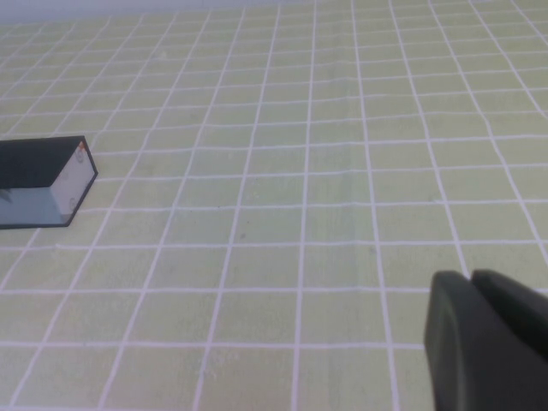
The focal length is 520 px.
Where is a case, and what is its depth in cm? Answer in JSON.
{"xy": [38, 170], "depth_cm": 37.5}
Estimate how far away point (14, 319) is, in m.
0.32
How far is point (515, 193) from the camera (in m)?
0.37
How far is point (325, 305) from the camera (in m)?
0.31
